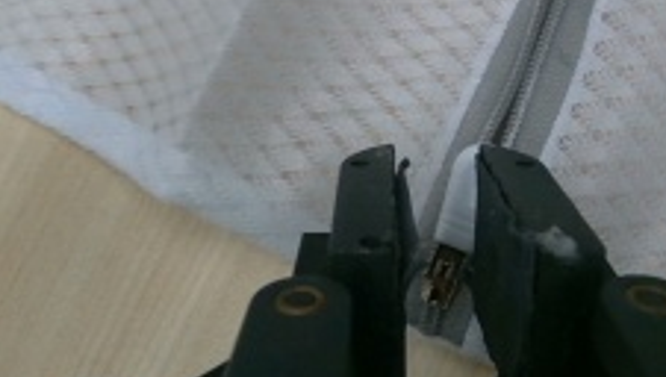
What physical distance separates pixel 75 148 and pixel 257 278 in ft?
0.180

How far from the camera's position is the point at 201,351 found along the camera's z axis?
140 millimetres

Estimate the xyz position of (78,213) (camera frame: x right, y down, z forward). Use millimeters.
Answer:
(-58, 6, 152)

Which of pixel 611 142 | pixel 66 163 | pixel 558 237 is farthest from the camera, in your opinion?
pixel 66 163

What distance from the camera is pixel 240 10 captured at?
148 millimetres

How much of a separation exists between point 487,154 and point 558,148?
40mm

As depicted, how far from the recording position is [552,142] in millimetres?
127

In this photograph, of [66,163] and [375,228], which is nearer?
[375,228]

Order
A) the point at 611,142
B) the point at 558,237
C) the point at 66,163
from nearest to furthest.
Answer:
the point at 558,237, the point at 611,142, the point at 66,163

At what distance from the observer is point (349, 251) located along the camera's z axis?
7.3cm

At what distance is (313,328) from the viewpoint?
66 millimetres

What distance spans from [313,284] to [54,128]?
0.354ft

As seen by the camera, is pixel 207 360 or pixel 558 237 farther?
pixel 207 360

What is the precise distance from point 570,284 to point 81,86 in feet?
0.413

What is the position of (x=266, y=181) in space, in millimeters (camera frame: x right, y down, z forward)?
(-14, -2, 139)

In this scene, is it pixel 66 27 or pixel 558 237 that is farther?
pixel 66 27

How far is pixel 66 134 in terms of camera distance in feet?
0.508

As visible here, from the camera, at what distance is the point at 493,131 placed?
131mm

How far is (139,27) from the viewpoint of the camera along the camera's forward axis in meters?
0.154

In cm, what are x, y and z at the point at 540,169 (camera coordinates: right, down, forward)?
(3.0, -0.3, 8.9)

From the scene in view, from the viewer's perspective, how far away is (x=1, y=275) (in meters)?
0.153

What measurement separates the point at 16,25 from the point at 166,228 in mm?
66

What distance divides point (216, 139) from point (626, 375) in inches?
4.06
